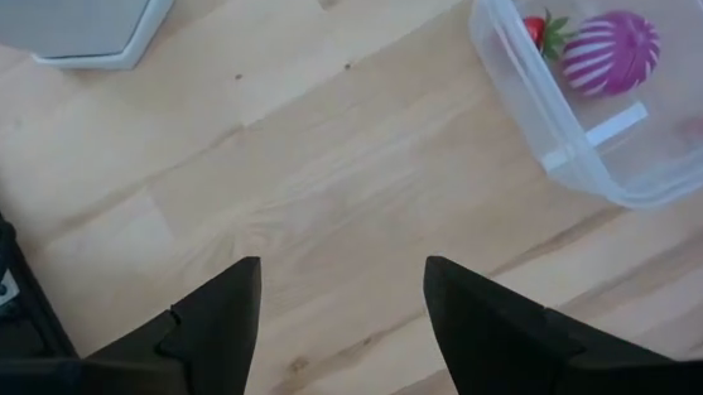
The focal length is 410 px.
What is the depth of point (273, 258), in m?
0.319
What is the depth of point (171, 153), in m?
0.323
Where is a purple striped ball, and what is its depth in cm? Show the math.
Location: (612, 51)
Endpoints: (598, 17), (623, 91)
Size in the image = √((623 - 598)² + (91 - 17)²) = 78 px
True size ≈ 5.1 cm
Distance = focal length × true size / size in the image = 410 × 5.1 / 78 = 26.8 cm
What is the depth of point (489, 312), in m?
0.075
